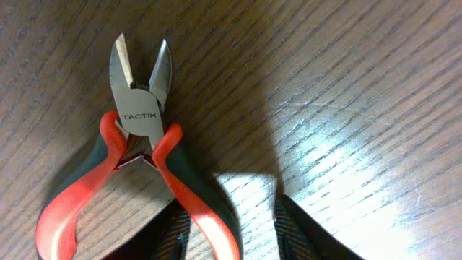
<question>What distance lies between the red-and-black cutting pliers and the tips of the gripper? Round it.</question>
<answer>6 cm</answer>
